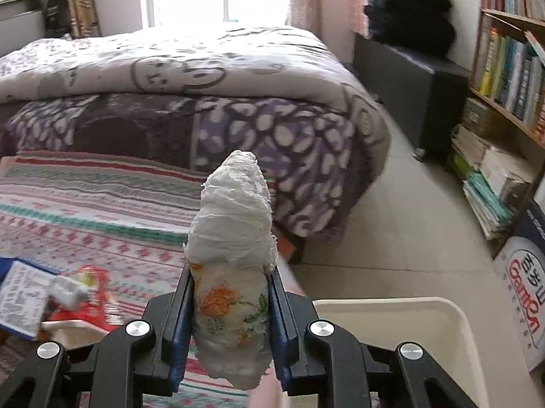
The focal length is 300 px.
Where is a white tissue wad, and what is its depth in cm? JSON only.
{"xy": [230, 249], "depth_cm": 9.8}
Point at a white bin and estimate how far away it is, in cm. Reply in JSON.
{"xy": [434, 323], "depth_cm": 28.5}
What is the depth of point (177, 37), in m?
1.198
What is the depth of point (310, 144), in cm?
47.1
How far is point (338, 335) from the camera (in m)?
0.070
